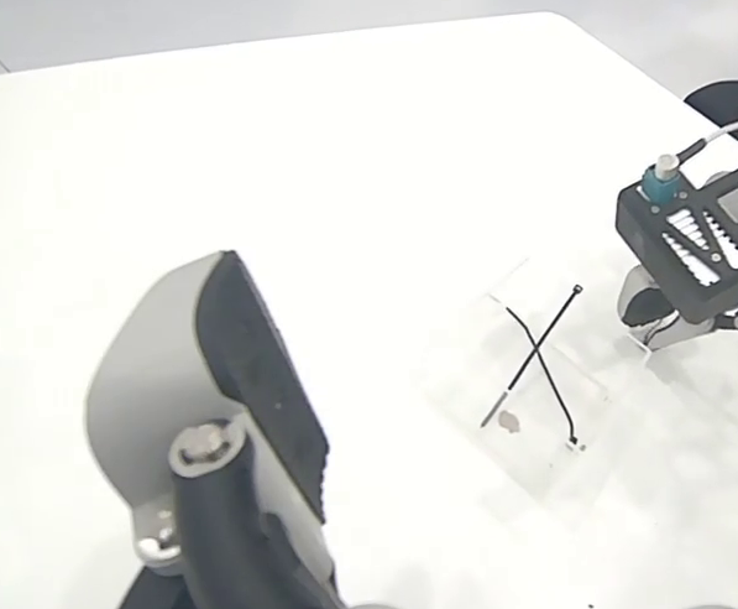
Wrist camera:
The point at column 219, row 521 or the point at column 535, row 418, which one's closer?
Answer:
point at column 219, row 521
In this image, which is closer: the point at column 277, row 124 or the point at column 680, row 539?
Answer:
point at column 680, row 539
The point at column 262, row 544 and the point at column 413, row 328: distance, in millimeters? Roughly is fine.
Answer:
260
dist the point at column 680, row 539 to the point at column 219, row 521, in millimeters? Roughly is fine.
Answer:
281
